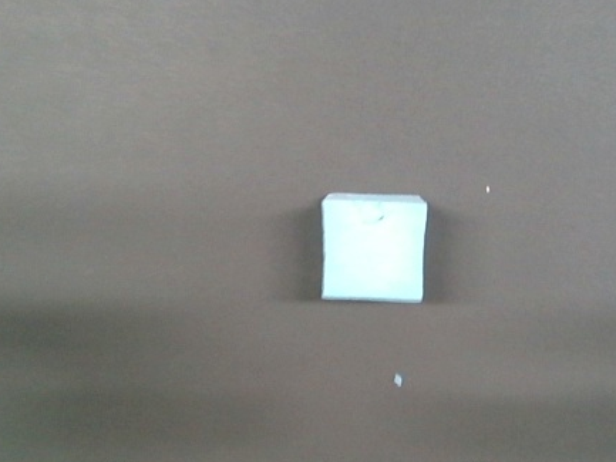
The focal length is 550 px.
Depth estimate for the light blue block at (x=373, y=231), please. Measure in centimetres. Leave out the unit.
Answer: 32
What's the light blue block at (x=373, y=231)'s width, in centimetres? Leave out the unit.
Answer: 6
